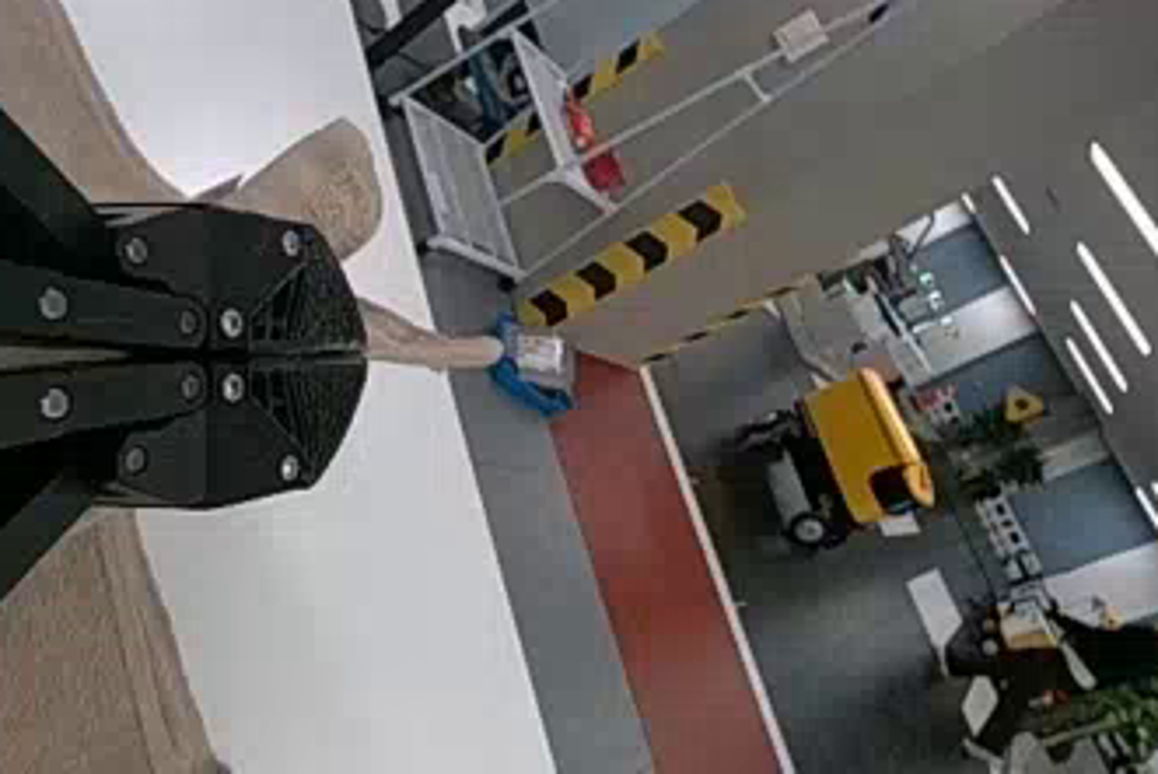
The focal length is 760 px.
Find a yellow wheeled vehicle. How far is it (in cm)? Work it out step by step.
Position in the image: (848, 467)
Opposite edges: (805, 401), (866, 523)
Apparent size = √((866 - 805)² + (523 - 401)²) = 136 px
Actual size ≈ 70.5 cm
Depth = focal length × actual size / apparent size = 760 × 70.5 / 136 = 394.0 cm
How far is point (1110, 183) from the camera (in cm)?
572.2
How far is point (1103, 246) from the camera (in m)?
7.065
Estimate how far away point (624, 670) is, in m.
2.150
